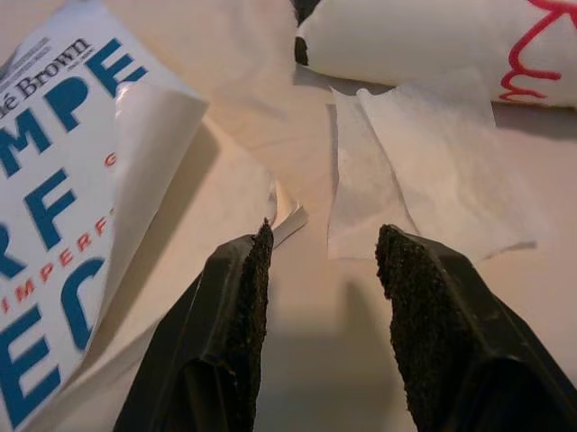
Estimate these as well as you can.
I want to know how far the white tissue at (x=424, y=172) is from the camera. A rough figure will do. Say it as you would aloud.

one hundred seventy-four millimetres

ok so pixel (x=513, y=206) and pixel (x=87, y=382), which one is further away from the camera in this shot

pixel (x=513, y=206)

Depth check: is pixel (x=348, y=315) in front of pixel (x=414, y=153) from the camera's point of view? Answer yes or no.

yes

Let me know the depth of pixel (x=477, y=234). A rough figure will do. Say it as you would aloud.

one hundred fifty-nine millimetres

